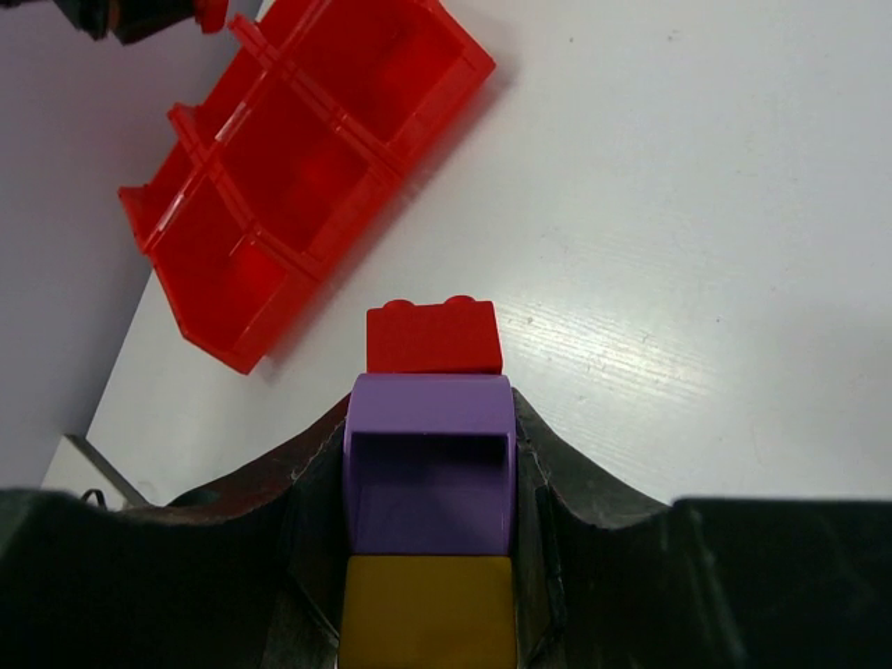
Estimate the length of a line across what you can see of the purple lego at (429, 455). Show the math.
True size ≈ 3.4 cm
Endpoints: (429, 375), (429, 554)
Size in pixels = 554 - 375 = 179 px
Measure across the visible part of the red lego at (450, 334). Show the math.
True size ≈ 3.2 cm
Endpoints: (367, 334), (498, 334)
Size in pixels = 498 - 367 = 131 px
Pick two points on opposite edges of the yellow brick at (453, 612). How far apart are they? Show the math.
True size ≈ 3.0 cm
Endpoints: (344, 612), (513, 612)
Size in pixels = 513 - 344 = 169 px
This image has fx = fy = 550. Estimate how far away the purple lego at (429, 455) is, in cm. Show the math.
Depth = focal length * true size / size in pixels = 550 * 3.4 / 179 = 10.4 cm
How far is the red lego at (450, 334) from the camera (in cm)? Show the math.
Depth = focal length * true size / size in pixels = 550 * 3.2 / 131 = 13.4 cm
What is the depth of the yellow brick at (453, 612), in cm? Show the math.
Depth = focal length * true size / size in pixels = 550 * 3.0 / 169 = 9.8 cm
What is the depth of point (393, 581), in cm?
9.8
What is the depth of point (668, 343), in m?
0.349
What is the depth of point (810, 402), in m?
0.302
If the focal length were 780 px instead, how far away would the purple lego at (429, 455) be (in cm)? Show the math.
Depth = focal length * true size / size in pixels = 780 * 3.4 / 179 = 14.8 cm
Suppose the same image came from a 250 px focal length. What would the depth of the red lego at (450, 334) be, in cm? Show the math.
Depth = focal length * true size / size in pixels = 250 * 3.2 / 131 = 6.1 cm
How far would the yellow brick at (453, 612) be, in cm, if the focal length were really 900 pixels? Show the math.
Depth = focal length * true size / size in pixels = 900 * 3.0 / 169 = 16.0 cm
